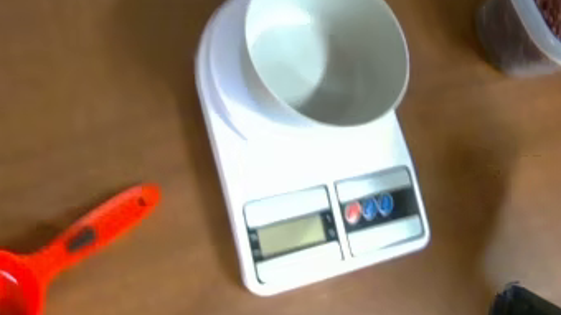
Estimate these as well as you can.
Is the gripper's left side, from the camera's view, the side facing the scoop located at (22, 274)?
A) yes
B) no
A
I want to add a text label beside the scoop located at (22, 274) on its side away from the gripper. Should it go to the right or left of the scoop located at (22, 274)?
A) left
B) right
A
